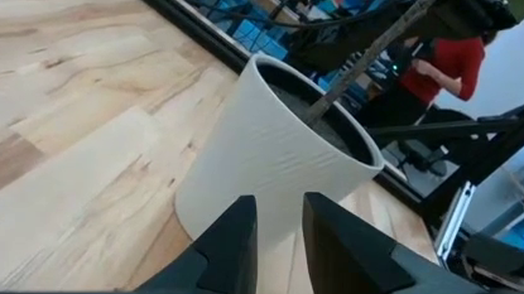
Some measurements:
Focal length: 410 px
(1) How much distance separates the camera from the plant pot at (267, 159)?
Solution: 27.9 cm
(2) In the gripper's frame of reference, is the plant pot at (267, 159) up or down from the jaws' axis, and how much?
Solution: 5.2 cm down
